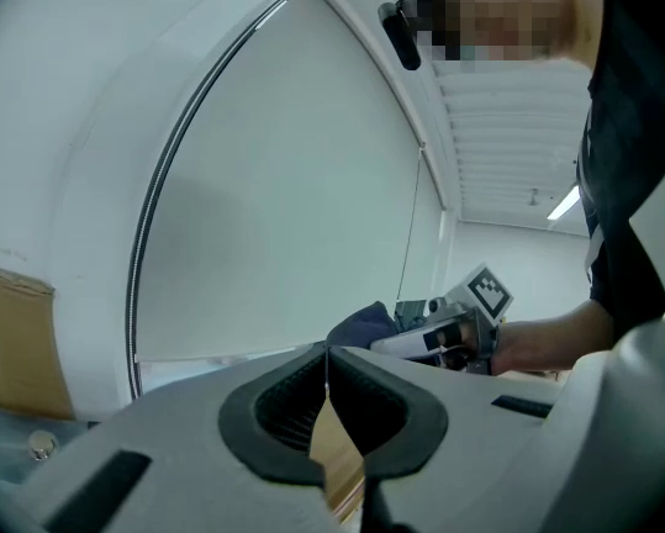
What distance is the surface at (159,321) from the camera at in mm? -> 365 mm
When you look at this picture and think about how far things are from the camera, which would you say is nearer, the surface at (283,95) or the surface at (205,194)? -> The surface at (205,194)
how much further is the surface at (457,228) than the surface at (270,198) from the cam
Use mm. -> 3430 mm
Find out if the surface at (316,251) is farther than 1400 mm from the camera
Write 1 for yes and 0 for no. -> 0
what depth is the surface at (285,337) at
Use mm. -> 702 mm
